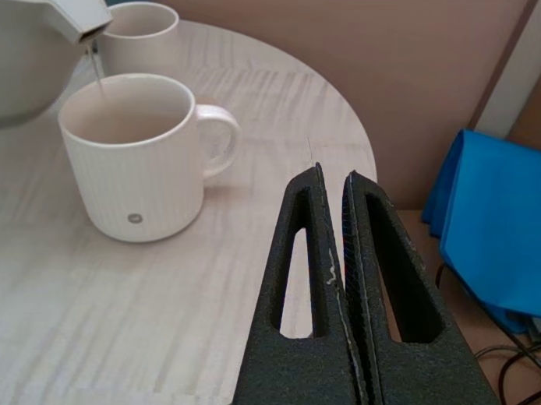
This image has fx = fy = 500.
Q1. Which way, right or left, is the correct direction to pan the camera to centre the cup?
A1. left

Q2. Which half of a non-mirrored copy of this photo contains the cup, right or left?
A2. left

